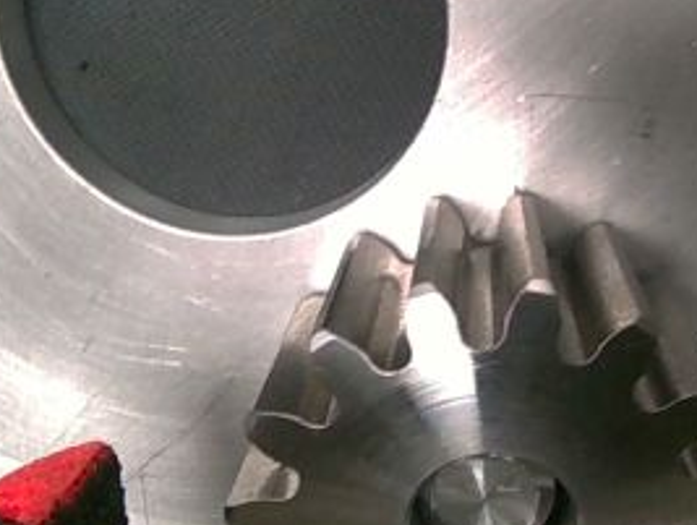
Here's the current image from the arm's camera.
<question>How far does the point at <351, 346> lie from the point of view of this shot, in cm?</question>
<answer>approximately 9.1 centimetres</answer>
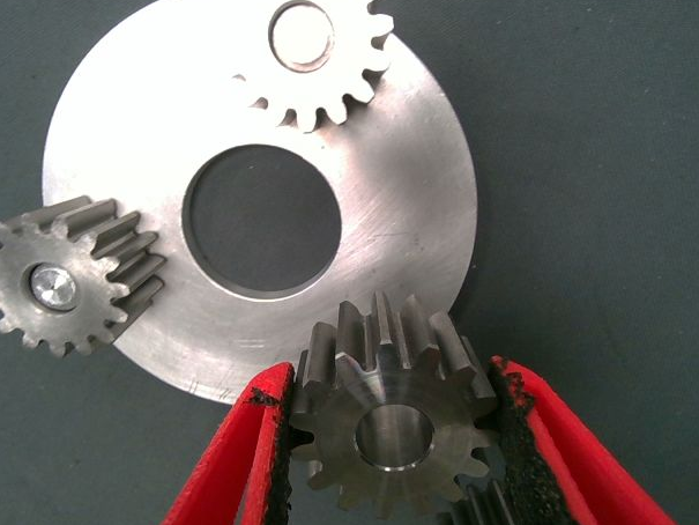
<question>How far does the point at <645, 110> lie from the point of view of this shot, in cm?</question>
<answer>approximately 13.9 centimetres</answer>
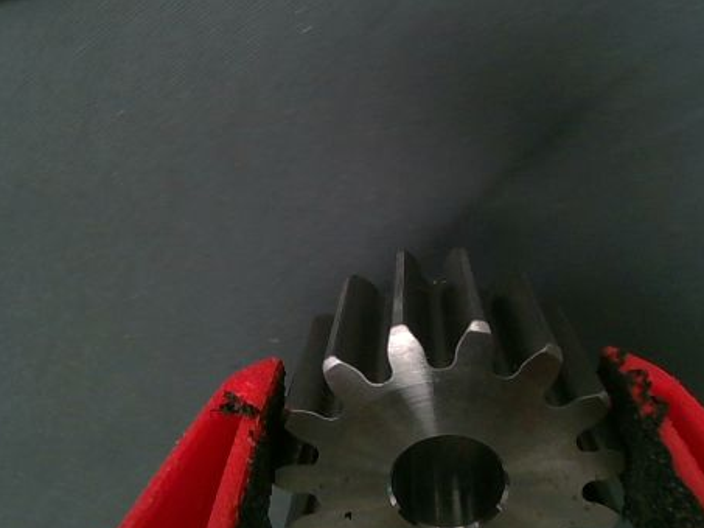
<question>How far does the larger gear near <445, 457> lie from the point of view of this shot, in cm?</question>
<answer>approximately 8.9 centimetres</answer>
